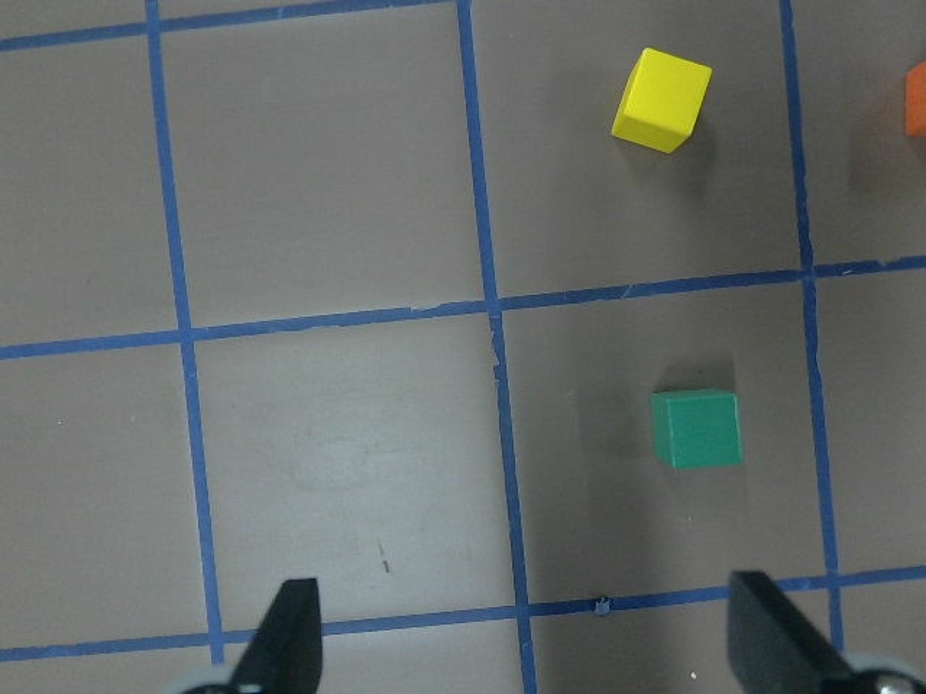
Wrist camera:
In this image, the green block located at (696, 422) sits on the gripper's right.
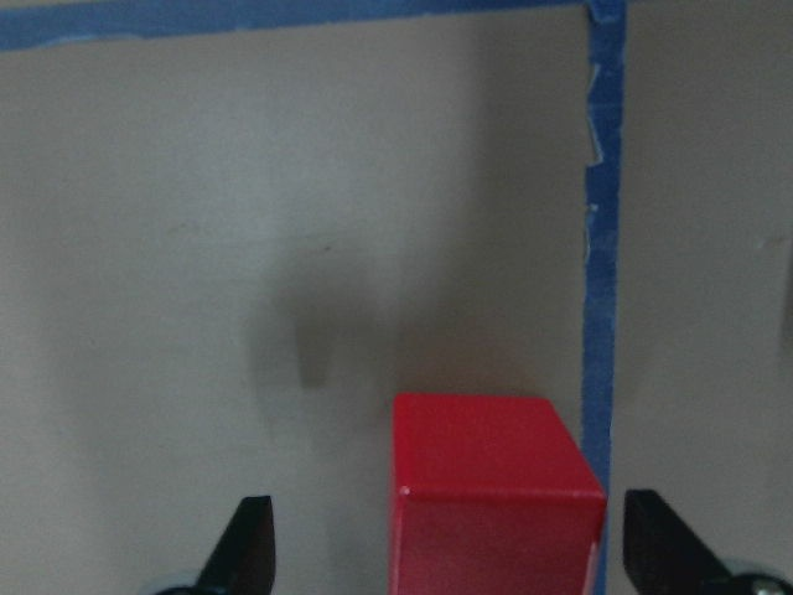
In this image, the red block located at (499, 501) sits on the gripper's right.
